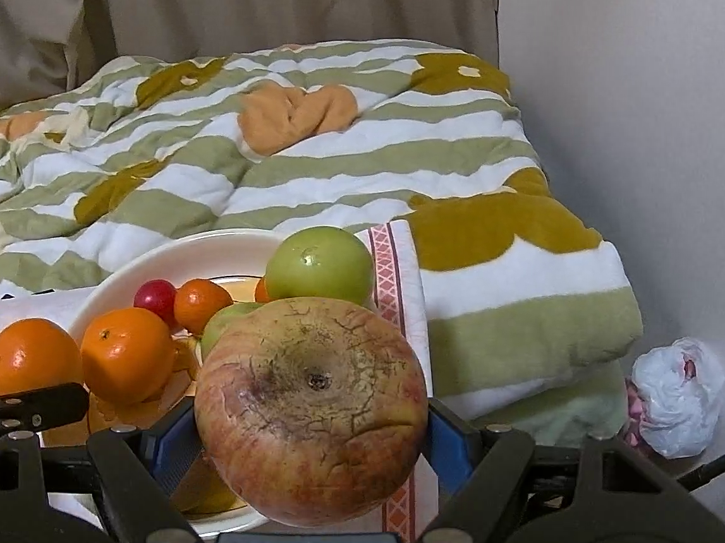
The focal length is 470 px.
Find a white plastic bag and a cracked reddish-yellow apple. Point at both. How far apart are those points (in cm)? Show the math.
White plastic bag: at (677, 398), depth ≈ 45.1 cm
Cracked reddish-yellow apple: at (311, 410), depth ≈ 10.9 cm
Difference across the image ≈ 48.3 cm
Depth difference = 45.1 − 10.9 = 34.2 cm
Straight-line distance = √(difference across the image² + depth difference²) = √(48.3² + 34.2²) = 59.2 cm
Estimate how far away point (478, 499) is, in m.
0.067
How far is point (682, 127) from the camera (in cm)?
44.6
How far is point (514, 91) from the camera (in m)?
1.036
